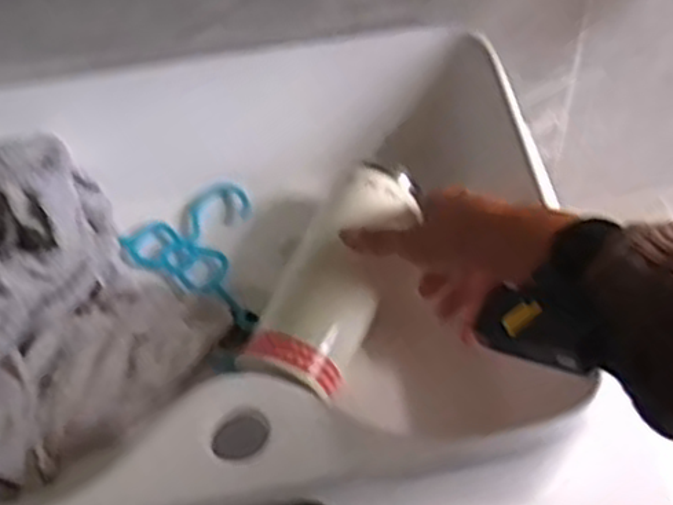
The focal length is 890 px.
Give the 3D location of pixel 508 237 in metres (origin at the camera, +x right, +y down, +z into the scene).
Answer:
(0.100, -0.008, 0.514)

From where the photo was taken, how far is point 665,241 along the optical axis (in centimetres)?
44.2

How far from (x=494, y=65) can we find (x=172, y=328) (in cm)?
32.7

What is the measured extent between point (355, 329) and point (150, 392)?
0.518 ft

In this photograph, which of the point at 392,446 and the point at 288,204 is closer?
the point at 392,446

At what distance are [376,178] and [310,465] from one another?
0.831ft

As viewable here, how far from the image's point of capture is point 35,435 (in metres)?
0.63

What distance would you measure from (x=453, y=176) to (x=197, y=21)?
9.72 inches

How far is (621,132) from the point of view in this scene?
2.989 feet

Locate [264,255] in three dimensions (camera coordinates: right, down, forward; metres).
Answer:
(-0.059, 0.005, 0.772)

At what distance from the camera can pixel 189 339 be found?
0.69 meters

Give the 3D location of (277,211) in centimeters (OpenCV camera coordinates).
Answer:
(-4.8, -3.2, 77.3)

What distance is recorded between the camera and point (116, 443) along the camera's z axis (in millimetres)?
650

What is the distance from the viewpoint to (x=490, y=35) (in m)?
0.78

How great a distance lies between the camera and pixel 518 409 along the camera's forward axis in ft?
2.06

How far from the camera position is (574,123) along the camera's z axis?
0.89 metres

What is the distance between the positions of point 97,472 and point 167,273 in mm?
181

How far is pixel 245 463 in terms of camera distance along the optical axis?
536 mm

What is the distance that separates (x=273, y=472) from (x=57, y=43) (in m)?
0.39
